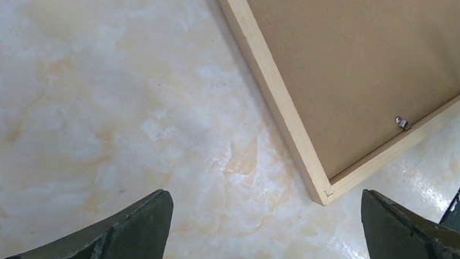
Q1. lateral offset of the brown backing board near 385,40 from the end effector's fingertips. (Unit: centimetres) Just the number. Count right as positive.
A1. +11.8

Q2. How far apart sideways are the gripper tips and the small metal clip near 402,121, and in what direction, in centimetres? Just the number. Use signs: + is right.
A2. +13.8

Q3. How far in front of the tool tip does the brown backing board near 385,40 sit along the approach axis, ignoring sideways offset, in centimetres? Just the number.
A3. 21.7

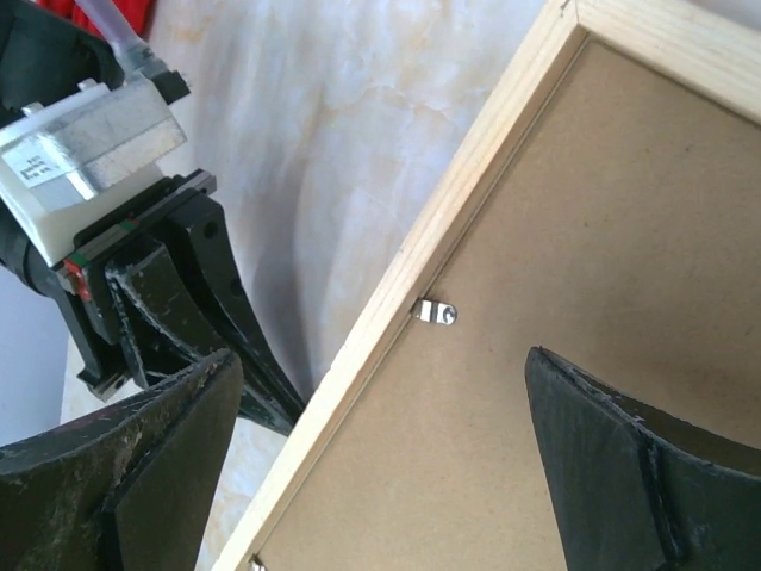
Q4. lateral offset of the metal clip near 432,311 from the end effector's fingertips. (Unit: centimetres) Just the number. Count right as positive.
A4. +1.8

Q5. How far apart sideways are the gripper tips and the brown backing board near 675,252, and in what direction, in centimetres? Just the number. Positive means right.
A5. +8.3

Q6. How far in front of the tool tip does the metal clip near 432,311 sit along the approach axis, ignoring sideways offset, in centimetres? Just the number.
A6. 4.2

